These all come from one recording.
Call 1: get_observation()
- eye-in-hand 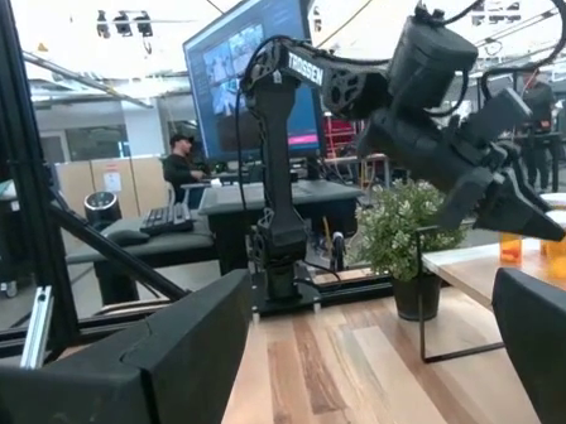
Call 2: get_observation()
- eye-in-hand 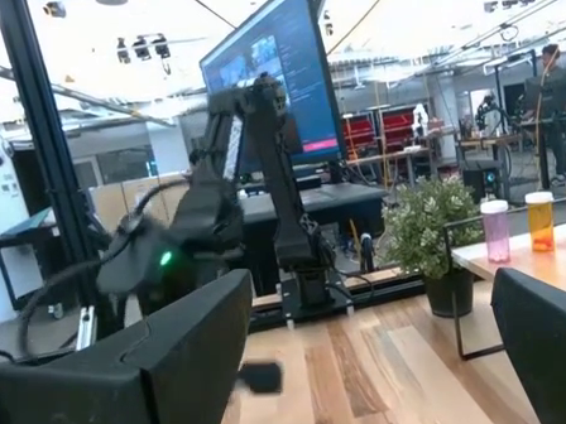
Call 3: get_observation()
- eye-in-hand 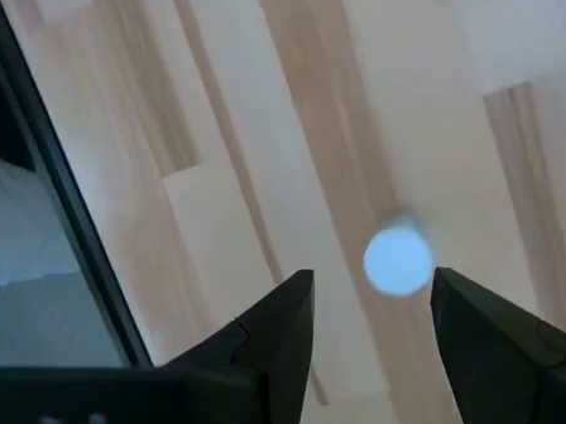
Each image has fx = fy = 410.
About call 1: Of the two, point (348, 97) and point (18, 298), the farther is point (18, 298).
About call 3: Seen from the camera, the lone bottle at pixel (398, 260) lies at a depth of 0.15 meters.
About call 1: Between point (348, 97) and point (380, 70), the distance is 0.05 meters.
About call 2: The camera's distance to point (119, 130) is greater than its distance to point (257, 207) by 3.55 meters.
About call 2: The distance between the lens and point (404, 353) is 0.55 meters.
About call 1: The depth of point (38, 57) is 4.64 meters.
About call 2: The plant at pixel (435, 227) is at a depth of 0.56 meters.
